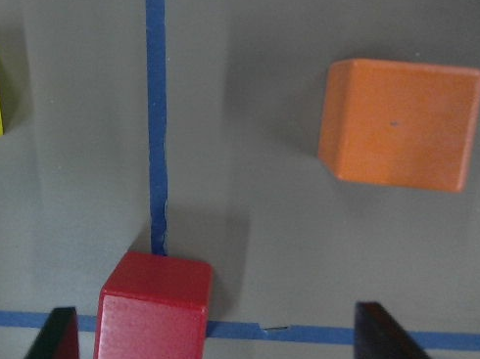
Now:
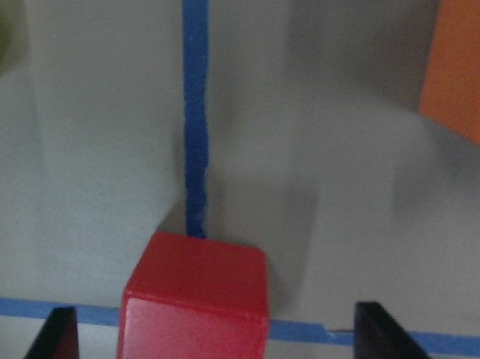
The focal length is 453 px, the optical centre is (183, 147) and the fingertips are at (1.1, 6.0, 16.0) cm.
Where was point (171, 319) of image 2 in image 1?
[137, 311]
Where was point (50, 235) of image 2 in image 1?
[44, 256]
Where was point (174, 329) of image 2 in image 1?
[139, 318]
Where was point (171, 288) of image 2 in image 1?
[137, 288]
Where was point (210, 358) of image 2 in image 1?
[165, 341]
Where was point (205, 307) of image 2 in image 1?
[161, 301]
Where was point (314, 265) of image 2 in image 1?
[250, 275]
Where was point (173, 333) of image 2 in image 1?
[138, 321]
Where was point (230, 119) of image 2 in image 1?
[183, 164]
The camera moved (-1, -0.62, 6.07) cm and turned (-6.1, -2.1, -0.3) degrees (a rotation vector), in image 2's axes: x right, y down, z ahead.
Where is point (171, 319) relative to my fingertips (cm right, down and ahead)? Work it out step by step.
In image 1: (137, 311)
Lens distortion: small
With the camera's turn undone = (137, 311) rotated by (6.1, 2.1, 0.3) degrees = (154, 258)
Disparity in y = 258 - 319 = -61 px
Pixels from centre = 258 - 147 = 111 px
Depth = (focal length · move down - pixels from centre · move ahead) / disparity = (453 · (-0.62) - 111 · 6.07) / (-61) = (-280.86 - 673.77) / (-61) = -954.63 / (-61) = 15.6 cm
Right of the camera = (x - centre x) · depth / focal length = (171 - 183) · 15.6 / 453 = -0.4 cm
Down from the camera = (y - centre y) · depth / focal length = (319 - 147) · 15.6 / 453 = 5.9 cm
From the fingertips = (right, down, depth) - fingertips = (-0.4, 5.9, 15.6) - (1.1, 6.0, 16.0) = (-1.5, -0.1, -0.4) cm
Between the fingers? yes
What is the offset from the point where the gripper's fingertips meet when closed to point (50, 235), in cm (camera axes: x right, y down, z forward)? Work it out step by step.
In image 1: (44, 256)
Lens distortion: small
With the camera's turn undone = (44, 256) rotated by (6.1, 2.1, 0.3) degrees = (64, 205)
Disparity in y = 205 - 235 = -30 px
Pixels from centre = 205 - 147 = 58 px
Depth = (focal length · move down - pixels from centre · move ahead) / disparity = (453 · (-0.62) - 58 · 6.07) / (-30) = (-280.86 - 352.06) / (-30) = -632.92 / (-30) = 21.1 cm
Right of the camera = (x - centre x) · depth / focal length = (50 - 183) · 21.1 / 453 = -6.2 cm
Down from the camera = (y - centre y) · depth / focal length = (235 - 147) · 21.1 / 453 = 4.1 cm
From the fingertips = (right, down, depth) - fingertips = (-6.2, 4.1, 21.1) - (1.1, 6.0, 16.0) = (-7.3, -1.9, 5.1) cm
Between the fingers? no
